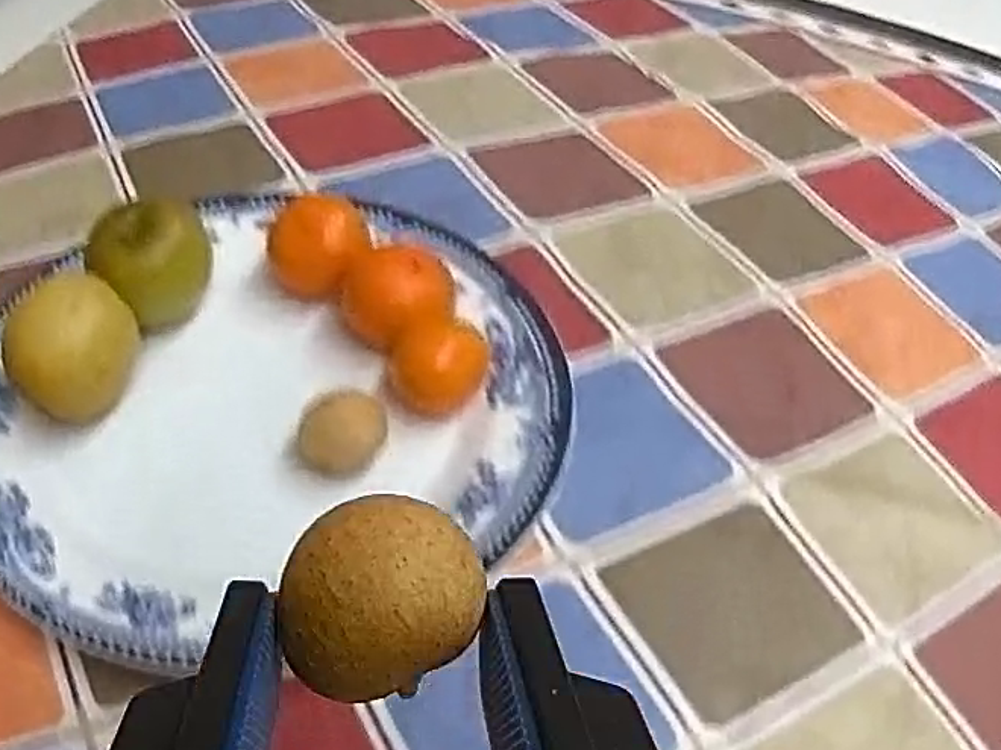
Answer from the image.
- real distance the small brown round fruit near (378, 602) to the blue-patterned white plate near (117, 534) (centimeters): 19.6
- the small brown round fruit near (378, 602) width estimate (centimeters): 2.8
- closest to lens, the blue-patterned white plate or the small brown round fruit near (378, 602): small brown round fruit
